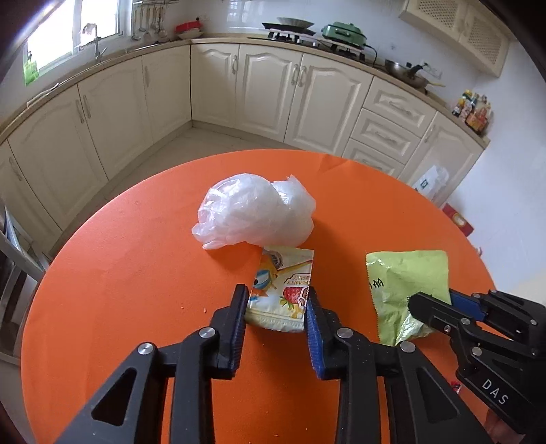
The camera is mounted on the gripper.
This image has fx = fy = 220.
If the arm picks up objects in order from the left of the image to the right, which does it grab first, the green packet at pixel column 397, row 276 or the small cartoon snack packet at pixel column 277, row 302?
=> the small cartoon snack packet
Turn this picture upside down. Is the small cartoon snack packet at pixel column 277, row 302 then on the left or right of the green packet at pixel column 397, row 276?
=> right
